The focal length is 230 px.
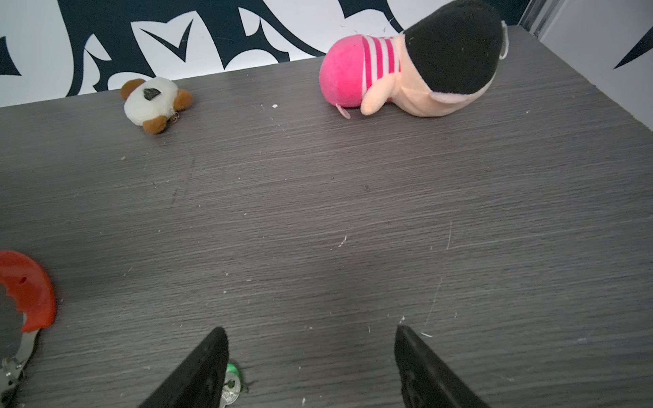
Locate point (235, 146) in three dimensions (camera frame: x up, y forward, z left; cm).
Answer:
(7.1, 28.9, 9.8)

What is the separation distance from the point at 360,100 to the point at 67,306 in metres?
0.345

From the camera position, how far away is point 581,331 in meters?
0.158

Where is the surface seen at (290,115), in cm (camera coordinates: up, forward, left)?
(11.6, 31.0, 3.0)

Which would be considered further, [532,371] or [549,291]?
[549,291]

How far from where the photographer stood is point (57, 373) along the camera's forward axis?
0.178 meters

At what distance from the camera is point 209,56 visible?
40.3cm

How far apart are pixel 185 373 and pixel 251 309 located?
0.401ft

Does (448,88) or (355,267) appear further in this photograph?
(448,88)

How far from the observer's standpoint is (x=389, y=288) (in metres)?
0.185

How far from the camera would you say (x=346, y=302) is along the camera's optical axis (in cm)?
18.3

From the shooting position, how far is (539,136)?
24.9 cm

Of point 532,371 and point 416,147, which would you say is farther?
point 416,147

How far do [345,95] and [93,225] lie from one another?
30.8 cm

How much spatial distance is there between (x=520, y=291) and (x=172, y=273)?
0.290 metres

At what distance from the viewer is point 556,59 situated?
0.315 m

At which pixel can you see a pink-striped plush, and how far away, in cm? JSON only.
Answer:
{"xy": [406, 67], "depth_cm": 23.6}

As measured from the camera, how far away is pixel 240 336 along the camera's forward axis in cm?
17.8
